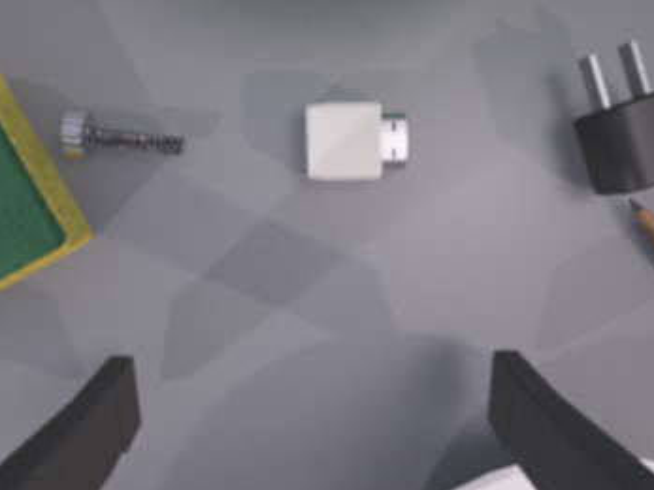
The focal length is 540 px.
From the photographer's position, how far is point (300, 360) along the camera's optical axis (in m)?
0.175

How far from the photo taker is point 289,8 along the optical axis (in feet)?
0.547

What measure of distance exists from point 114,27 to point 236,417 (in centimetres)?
12.7

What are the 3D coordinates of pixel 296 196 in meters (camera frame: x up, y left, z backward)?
(0.015, 0.010, -0.171)

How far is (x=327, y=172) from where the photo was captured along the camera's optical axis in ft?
0.522

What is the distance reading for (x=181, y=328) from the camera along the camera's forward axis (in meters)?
0.170

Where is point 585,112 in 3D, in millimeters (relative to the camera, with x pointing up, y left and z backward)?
(42, -82, -178)

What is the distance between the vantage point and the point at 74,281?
0.545ft

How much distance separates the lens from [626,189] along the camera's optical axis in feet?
0.527

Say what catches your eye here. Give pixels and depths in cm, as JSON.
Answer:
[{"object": "bolt", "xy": [89, 136], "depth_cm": 15.5}, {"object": "plug", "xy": [353, 140], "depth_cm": 15.9}]

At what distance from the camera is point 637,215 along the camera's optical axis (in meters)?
0.177

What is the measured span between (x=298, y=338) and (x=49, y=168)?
0.300 ft

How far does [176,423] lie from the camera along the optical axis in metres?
0.172

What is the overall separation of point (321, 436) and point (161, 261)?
77mm
